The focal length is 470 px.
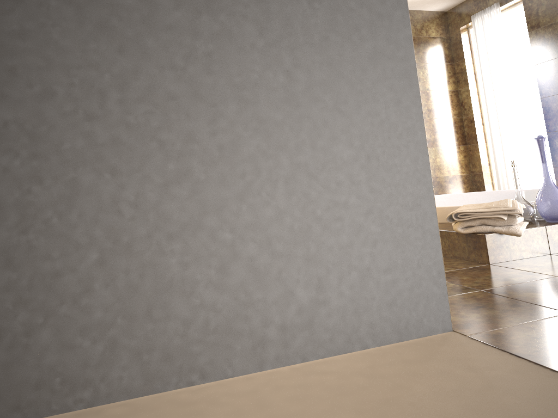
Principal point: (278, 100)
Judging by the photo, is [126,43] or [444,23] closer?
[126,43]

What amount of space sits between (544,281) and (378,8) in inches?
44.0

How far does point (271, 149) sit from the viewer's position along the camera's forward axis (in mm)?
1135

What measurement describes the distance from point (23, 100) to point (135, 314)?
504 millimetres

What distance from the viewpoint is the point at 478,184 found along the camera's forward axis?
575cm

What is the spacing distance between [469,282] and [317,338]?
86 cm

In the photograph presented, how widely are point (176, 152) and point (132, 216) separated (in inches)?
6.5

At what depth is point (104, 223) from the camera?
99 cm

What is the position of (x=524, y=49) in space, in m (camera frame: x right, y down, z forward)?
(3.04, -0.63, 5.84)

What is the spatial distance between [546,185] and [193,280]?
1.90 m

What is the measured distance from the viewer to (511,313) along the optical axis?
128 cm

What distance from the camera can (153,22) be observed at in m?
1.11

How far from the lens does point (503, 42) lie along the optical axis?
5.30 metres

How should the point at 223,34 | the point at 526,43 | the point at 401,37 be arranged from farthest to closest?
the point at 526,43
the point at 401,37
the point at 223,34

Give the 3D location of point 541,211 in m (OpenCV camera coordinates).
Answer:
(1.24, 0.53, 2.22)

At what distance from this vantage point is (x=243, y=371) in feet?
3.34

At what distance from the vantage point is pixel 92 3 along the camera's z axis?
1072 mm

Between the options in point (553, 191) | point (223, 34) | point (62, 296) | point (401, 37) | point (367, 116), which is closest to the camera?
point (62, 296)

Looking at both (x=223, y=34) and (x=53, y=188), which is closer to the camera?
(x=53, y=188)

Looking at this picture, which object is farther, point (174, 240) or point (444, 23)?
point (444, 23)

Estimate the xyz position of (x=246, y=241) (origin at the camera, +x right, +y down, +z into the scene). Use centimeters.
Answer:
(-8, 32, 107)

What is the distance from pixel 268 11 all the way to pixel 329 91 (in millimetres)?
257

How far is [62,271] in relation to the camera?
3.11ft
